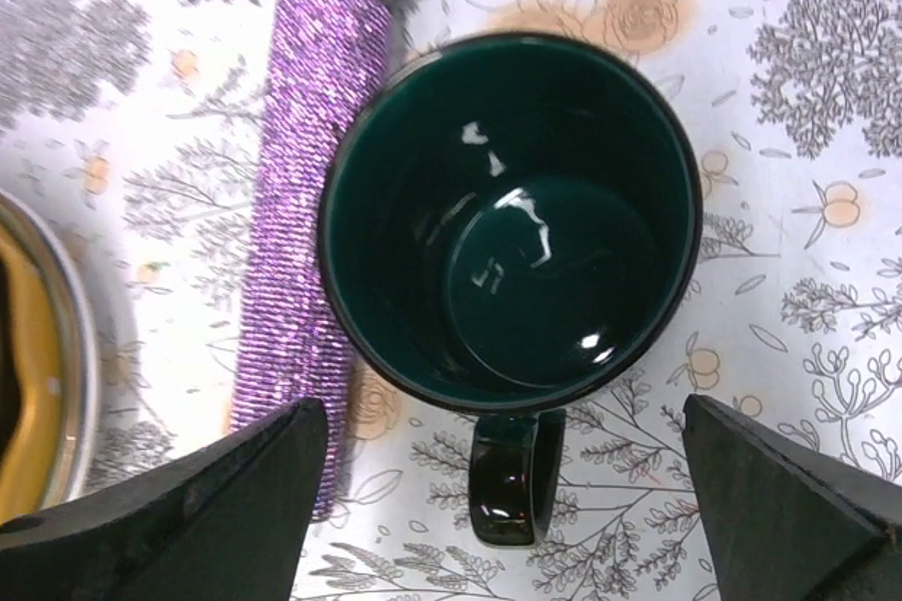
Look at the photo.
Query: Exchanging the dark teal mug at (512, 225) with the purple glitter cylinder at (331, 19), does the purple glitter cylinder at (331, 19) travel toward the image's right or left side?
Result: right
Query: Suppose something hits the dark teal mug at (512, 225) on the side next to the purple glitter cylinder at (331, 19). Does the dark teal mug at (512, 225) move right or left in the image?
Result: right
Query: For a narrow frame that holds only half the photo, right or left, which half should go in so the part of the yellow woven-look plate at (15, 498) is excluded?
Result: right
